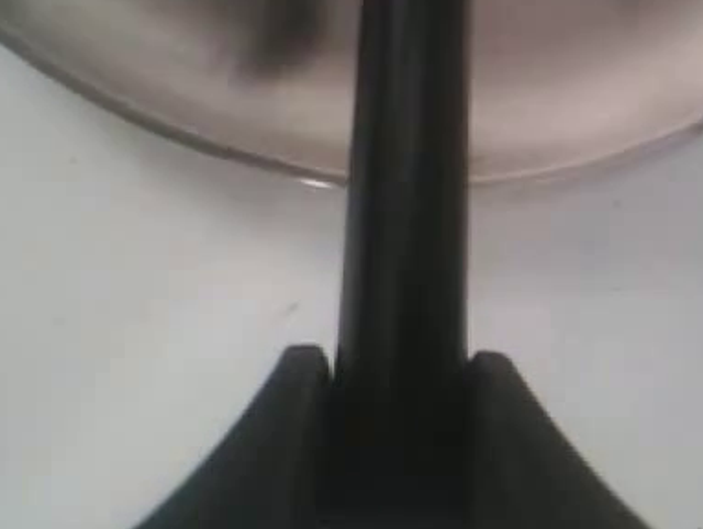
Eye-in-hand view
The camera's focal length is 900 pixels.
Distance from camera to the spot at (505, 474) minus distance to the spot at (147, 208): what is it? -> -10.3 cm
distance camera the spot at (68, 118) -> 18.7 cm
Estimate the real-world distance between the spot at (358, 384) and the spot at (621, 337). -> 11.5 cm
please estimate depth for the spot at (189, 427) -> 20.3 cm
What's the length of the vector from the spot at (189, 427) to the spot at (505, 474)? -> 12.4 cm
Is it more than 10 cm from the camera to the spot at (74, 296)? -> yes
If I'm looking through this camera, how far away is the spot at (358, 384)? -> 11.5 cm
